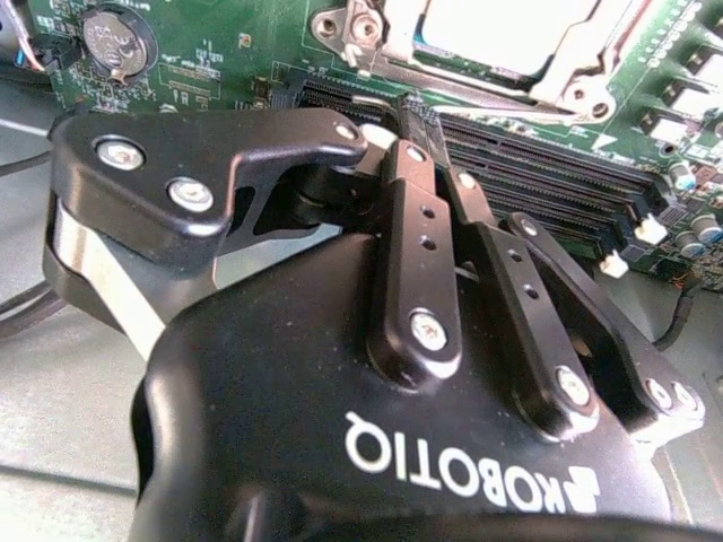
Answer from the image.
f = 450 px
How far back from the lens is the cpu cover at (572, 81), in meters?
0.14 m

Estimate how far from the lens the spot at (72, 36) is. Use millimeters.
150 mm

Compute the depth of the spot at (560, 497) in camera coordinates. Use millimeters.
58 mm

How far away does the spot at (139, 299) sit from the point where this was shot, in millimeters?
66 mm

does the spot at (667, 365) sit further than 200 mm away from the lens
No

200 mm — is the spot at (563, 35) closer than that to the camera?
Yes

